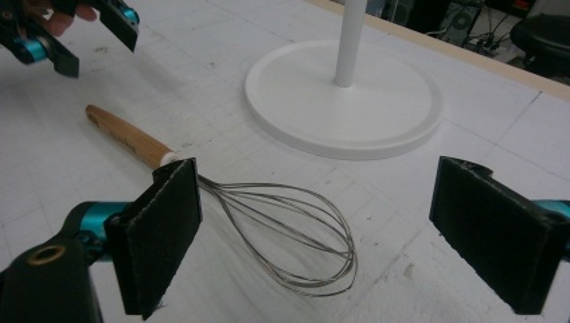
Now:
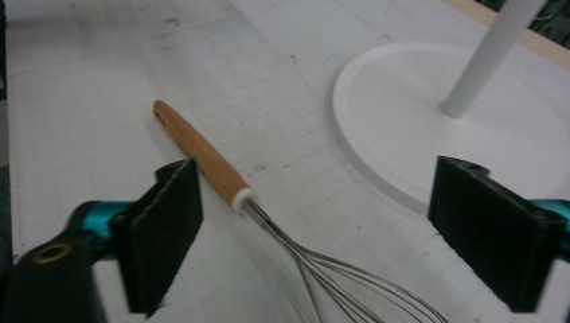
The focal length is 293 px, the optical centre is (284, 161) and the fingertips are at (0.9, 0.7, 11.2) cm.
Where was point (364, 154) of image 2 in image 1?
[273, 120]
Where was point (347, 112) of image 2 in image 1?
[257, 94]
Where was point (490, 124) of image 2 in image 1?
[372, 89]
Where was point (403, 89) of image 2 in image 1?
[303, 73]
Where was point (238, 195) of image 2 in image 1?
[164, 158]
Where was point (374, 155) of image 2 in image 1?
[282, 120]
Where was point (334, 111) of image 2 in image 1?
[246, 96]
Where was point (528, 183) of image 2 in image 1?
[401, 125]
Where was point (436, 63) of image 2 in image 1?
[328, 54]
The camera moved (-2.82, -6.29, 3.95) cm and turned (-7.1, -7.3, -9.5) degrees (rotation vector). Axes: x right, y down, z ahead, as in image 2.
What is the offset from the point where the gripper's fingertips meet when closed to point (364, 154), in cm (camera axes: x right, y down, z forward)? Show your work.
In image 1: (273, 120)
Lens distortion: small
Corrected for the turn = (273, 120) rotated by (7.1, 7.3, 9.5) degrees = (321, 84)
Parallax in y = 84 - 154 = -70 px
Pixels from centre = 84 - 161 = -77 px
Depth = (focal length * move down - pixels from centre * move ahead) / parallax = (293 * (-6.29) - (-77) * 3.95) / (-70) = (-1842.97 - (-304.15)) / (-70) = -1538.82 / (-70) = 22.0 cm
Right of the camera = (x - centre x) * depth / focal length = (364 - 284) * 22.0 / 293 = 6.0 cm
Down from the camera = (y - centre y) * depth / focal length = (154 - 161) * 22.0 / 293 = -0.5 cm
Offset = (right, down, depth) - fingertips = (6.0, -0.5, 22.0) - (0.9, 0.7, 11.2) = (5.1, -1.2, 10.8) cm
Between the fingers? no
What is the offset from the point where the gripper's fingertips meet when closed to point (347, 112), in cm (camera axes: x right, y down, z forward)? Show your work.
In image 1: (257, 94)
Lens distortion: small
Corrected for the turn = (257, 94) rotated by (7.1, 7.3, 9.5) degrees = (309, 54)
Parallax in y = 54 - 112 = -58 px
Pixels from centre = 54 - 161 = -107 px
Depth = (focal length * move down - pixels from centre * move ahead) / parallax = (293 * (-6.29) - (-107) * 3.95) / (-58) = (-1842.97 - (-422.65)) / (-58) = -1420.32 / (-58) = 24.5 cm
Right of the camera = (x - centre x) * depth / focal length = (347 - 284) * 24.5 / 293 = 5.3 cm
Down from the camera = (y - centre y) * depth / focal length = (112 - 161) * 24.5 / 293 = -4.1 cm
Offset = (right, down, depth) - fingertips = (5.3, -4.1, 24.5) - (0.9, 0.7, 11.2) = (4.4, -4.8, 13.3) cm
Between the fingers? no
